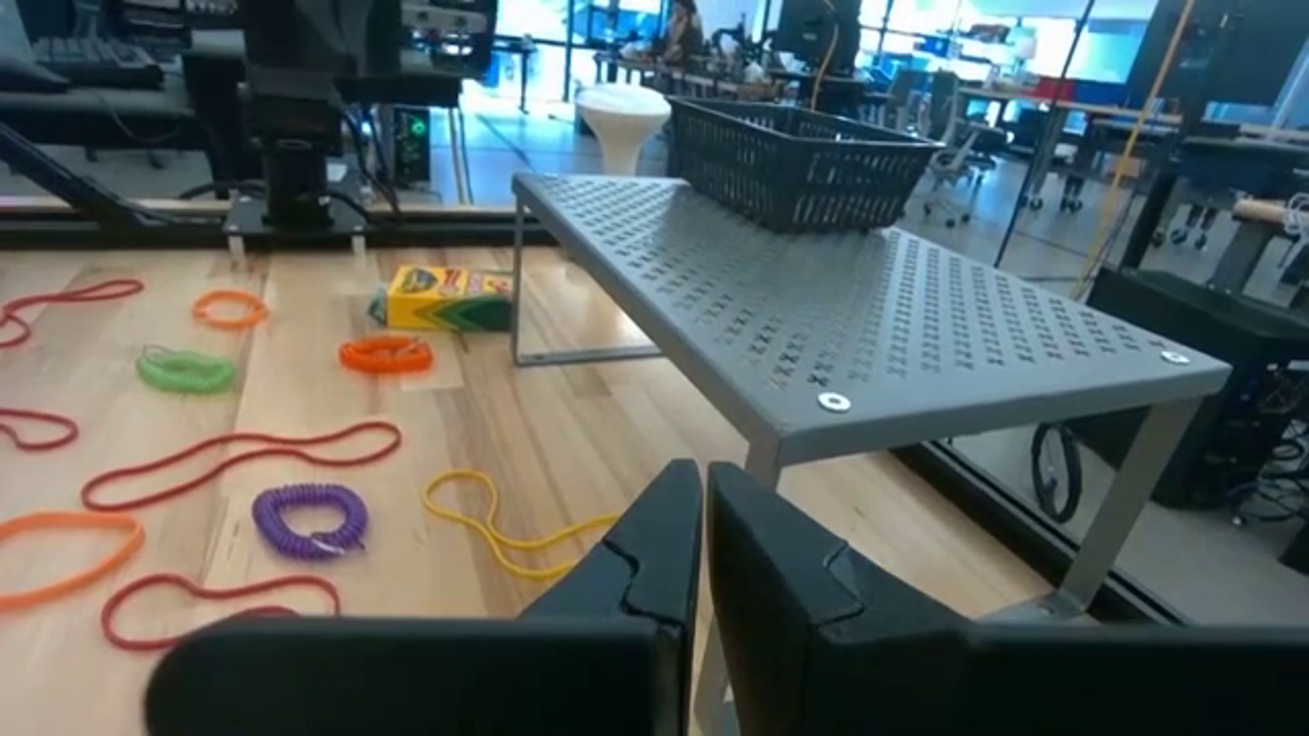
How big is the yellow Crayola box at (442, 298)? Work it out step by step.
Real size ≈ 9.4 cm
Edges: (385, 296), (510, 301)
Size in pixels = √((510 − 385)² + (301 − 296)²) = 125 px
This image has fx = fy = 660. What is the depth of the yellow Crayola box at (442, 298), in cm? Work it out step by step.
Distance from the camera = focal length × real size ÷ size in pixels = 660 × 9.4 ÷ 125 = 49.6 cm
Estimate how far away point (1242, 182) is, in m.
2.430
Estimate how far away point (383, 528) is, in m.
0.319
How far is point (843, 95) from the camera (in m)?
3.994
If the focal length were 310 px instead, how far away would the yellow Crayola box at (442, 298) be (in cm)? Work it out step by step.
Distance from the camera = focal length × real size ÷ size in pixels = 310 × 9.4 ÷ 125 = 23.3 cm
